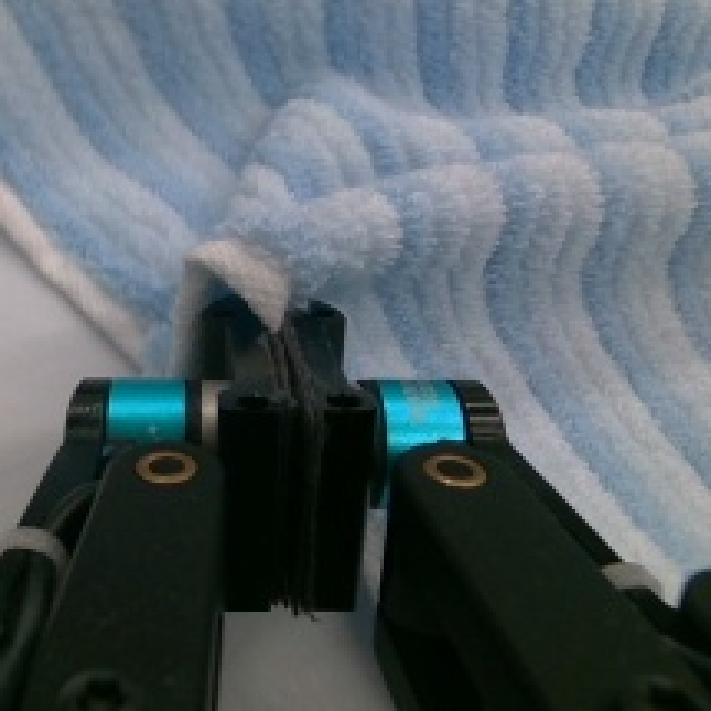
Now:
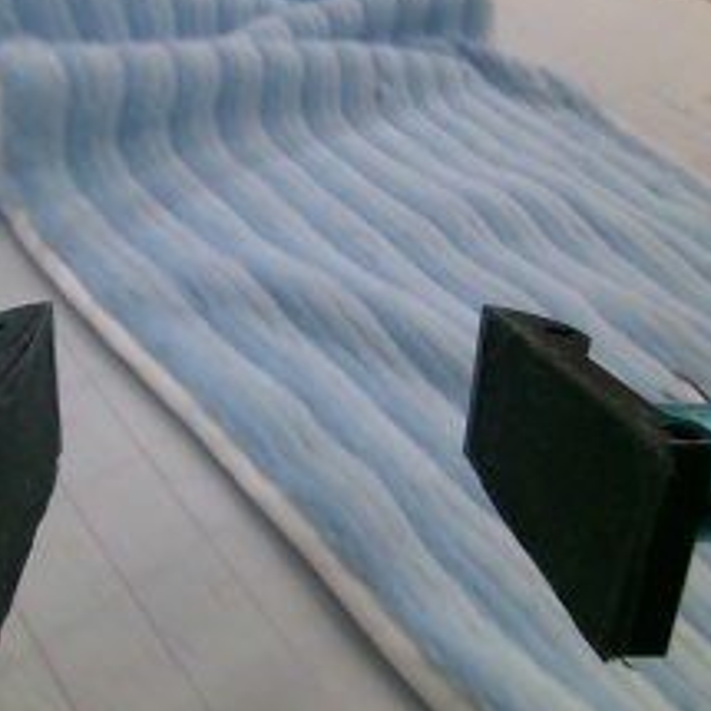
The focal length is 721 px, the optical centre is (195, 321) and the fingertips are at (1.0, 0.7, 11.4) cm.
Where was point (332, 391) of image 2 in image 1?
out of view
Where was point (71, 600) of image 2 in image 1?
out of view
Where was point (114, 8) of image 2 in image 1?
[491, 25]
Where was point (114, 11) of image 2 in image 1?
[490, 31]
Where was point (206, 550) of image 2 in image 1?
out of view
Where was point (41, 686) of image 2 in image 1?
out of view
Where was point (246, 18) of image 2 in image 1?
[705, 41]
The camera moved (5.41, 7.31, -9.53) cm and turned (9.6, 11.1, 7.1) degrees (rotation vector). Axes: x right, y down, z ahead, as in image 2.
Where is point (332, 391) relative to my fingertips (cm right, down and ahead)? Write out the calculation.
In image 1: out of view, so can't triangulate
Depth by eye ≈ 18.3 cm
Right of the camera = (x − centre x) × depth / focal length = (332 − 195) × 18.3 / 721 = 3.5 cm
Down from the camera = (y − centre y) × depth / focal length = (391 − 321) × 18.3 / 721 = 1.8 cm
From the fingertips = (right, down, depth) − fingertips = (3.5, 1.8, 18.3) − (1.0, 0.7, 11.4) = (2.5, 1.1, 6.9) cm
If I closed now, would that point be between the fingertips? no
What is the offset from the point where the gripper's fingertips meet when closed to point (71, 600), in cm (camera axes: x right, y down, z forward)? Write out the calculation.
In image 1: out of view, so can't triangulate
Depth by eye ≈ 13.6 cm
Right of the camera = (x − centre x) × depth / focal length = (71 − 195) × 13.6 / 721 = -2.3 cm
Down from the camera = (y − centre y) × depth / focal length = (600 − 321) × 13.6 / 721 = 5.3 cm
From the fingertips = (right, down, depth) − fingertips = (-2.3, 5.3, 13.6) − (1.0, 0.7, 11.4) = (-3.3, 4.6, 2.2) cm
If I closed now, would that point be between the fingertips? no
